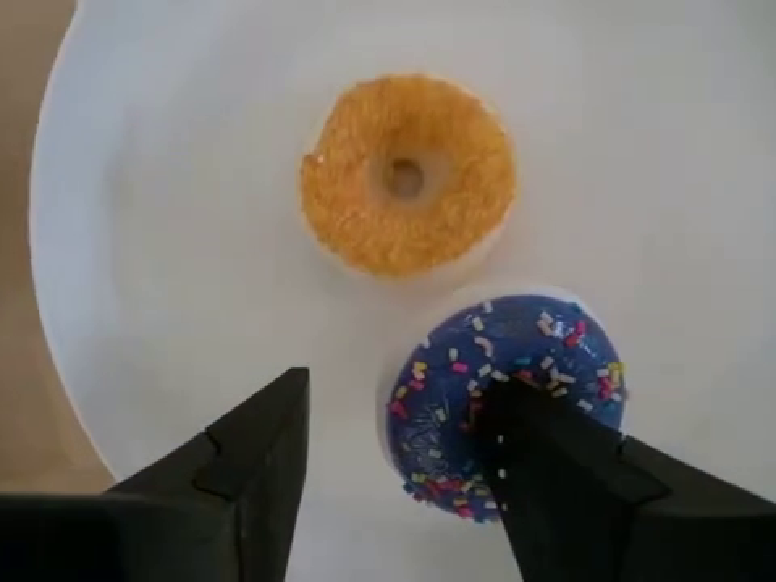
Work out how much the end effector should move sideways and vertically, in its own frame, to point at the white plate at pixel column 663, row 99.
Right by 2.7 inches / up by 2.2 inches.

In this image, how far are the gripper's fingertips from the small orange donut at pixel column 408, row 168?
Roughly 1.8 inches.

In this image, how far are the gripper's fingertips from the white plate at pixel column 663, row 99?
Roughly 3.8 inches.

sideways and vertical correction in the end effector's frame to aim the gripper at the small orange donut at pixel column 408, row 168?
Right by 0.3 inches / up by 1.7 inches.

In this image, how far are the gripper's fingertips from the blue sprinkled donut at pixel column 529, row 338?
Roughly 1.3 inches.

